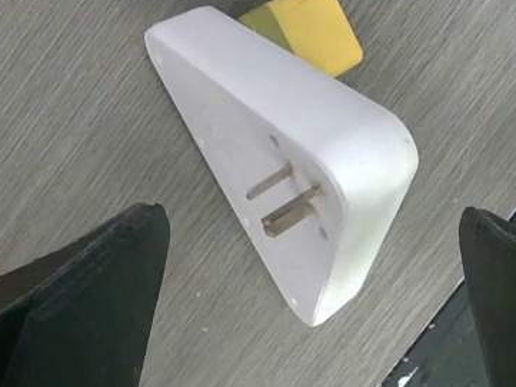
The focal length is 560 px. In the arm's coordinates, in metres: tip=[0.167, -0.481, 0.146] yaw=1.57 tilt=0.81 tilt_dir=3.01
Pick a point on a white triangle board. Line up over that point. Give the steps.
White triangle board: at (313, 164)
Spot straight below the gripper: (304, 207)
Gap right in the image ≈ 0.002 m
Gap up in the image ≈ 0.014 m
Image right, in the arm's axes = (cos(yaw), sin(yaw)) = (cos(1.57), sin(1.57)) = (0.001, 1.000)
Image up, in the arm's axes = (-sin(yaw), cos(yaw)) = (-1.000, 0.001)
Move = gap right × image right + gap up × image up = 0.002 × (0.001, 1.000) + 0.014 × (-1.000, 0.001) = (-0.014, 0.002) m
New position = tip + move = (0.167, -0.481) + (-0.014, 0.002) = (0.153, -0.479) m
Length of the move = √((-0.014)² + 0.002²) = 0.014 m
Lined up before the move (within 0.02 m)? 0.014 < 0.02, so yes
